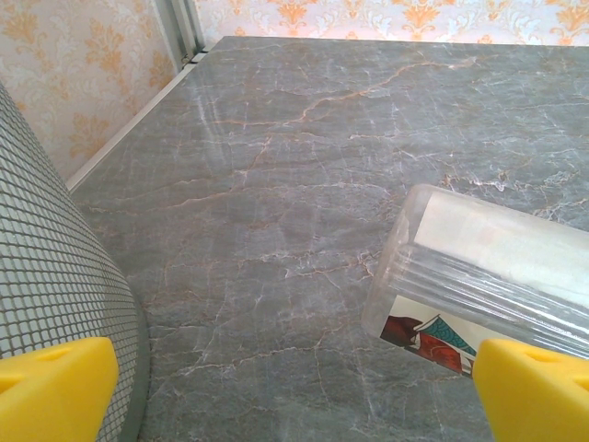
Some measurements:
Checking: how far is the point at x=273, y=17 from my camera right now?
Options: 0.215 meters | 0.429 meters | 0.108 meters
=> 0.429 meters
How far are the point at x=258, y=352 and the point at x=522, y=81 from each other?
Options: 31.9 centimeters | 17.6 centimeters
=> 31.9 centimeters
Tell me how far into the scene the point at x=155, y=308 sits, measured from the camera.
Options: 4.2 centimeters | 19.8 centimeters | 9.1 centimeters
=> 19.8 centimeters
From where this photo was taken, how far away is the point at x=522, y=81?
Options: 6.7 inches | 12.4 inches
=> 12.4 inches
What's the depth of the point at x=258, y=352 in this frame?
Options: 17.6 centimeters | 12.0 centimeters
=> 17.6 centimeters
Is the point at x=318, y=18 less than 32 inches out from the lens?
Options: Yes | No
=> Yes
